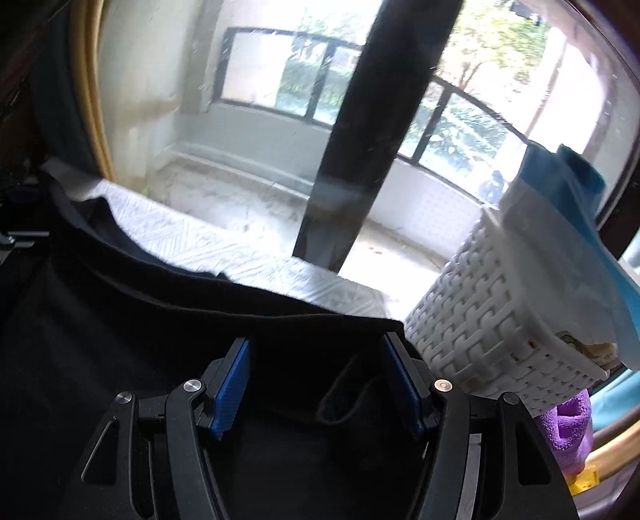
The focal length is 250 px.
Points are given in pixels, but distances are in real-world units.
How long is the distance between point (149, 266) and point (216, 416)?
0.124 metres

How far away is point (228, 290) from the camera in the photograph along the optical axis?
0.484 ft

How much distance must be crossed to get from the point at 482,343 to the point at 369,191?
0.194m

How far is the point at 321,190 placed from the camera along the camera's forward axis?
0.267 meters

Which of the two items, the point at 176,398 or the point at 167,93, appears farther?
the point at 167,93

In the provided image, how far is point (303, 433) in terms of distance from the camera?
0.361 ft

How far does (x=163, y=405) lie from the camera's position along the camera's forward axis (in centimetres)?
7.4

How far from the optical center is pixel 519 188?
7.1 centimetres

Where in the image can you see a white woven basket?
(492, 320)

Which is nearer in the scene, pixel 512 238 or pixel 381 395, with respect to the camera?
pixel 512 238

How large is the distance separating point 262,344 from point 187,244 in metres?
0.123

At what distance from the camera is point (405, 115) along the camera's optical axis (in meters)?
0.183

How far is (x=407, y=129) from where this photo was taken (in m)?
0.191

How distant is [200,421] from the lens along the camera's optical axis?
6.7cm

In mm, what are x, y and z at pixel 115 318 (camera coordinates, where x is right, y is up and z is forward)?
(-136, -32, 125)

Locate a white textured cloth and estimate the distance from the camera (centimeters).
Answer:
(224,244), 20.5 centimeters

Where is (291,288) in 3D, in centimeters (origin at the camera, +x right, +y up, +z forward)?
(-2.0, -1.3, 19.1)

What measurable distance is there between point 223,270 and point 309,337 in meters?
0.098

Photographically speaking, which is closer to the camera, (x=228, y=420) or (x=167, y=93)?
(x=228, y=420)
